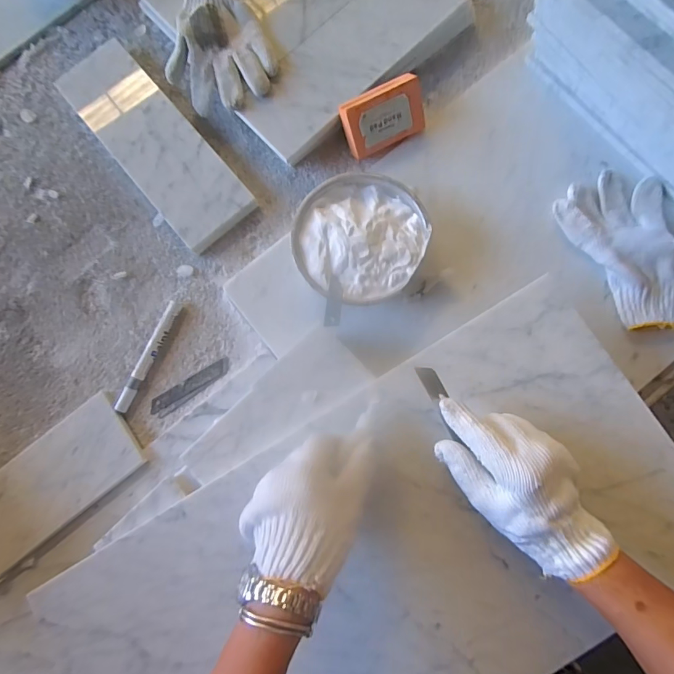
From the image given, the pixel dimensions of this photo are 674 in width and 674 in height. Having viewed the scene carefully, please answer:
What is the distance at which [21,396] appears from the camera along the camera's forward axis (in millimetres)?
504

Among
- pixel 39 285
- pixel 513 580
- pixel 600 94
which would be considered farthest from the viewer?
pixel 39 285

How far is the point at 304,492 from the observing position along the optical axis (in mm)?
320

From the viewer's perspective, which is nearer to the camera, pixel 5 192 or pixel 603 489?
pixel 603 489

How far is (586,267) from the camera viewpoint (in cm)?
47.3

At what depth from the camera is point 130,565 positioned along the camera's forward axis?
398 millimetres

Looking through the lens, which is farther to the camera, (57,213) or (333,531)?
(57,213)

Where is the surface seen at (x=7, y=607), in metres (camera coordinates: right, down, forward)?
(-0.367, 0.302, 0.463)

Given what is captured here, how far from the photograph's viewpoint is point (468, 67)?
0.530m

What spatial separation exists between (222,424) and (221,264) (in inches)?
7.91

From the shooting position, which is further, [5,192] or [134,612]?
[5,192]

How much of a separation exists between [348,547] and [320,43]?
55.0cm

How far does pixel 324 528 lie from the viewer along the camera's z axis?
0.312 metres

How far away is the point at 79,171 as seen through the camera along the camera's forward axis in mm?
539

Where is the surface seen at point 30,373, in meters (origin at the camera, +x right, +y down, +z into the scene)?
(-0.376, 0.045, 0.509)

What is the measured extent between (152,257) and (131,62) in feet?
0.860

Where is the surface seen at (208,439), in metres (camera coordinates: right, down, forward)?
(-0.134, 0.107, 0.430)

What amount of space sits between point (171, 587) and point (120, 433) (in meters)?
0.176

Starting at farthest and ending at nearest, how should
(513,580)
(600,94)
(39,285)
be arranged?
1. (39,285)
2. (600,94)
3. (513,580)

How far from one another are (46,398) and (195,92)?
0.414m

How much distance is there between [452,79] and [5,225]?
604mm

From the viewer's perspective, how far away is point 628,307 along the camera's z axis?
0.460 meters

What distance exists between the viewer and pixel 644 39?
368 mm
